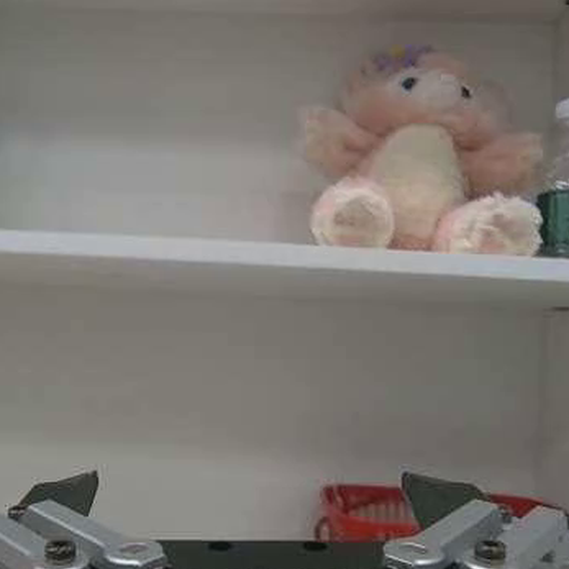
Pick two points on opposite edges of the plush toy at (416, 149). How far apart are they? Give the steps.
True size ≈ 23.1 cm
Opposite edges: (304, 144), (541, 155)
Size in the image = √((541 − 304)² + (155 − 144)²) = 237 px
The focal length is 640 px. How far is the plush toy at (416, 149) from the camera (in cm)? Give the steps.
Depth = focal length × true size / size in the image = 640 × 23.1 / 237 = 62.4 cm
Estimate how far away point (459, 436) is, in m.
0.736
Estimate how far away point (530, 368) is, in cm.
73.5
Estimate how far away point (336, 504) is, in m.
0.671
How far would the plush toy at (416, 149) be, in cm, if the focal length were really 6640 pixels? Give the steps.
Depth = focal length × true size / size in the image = 6640 × 23.1 / 237 = 647.2 cm
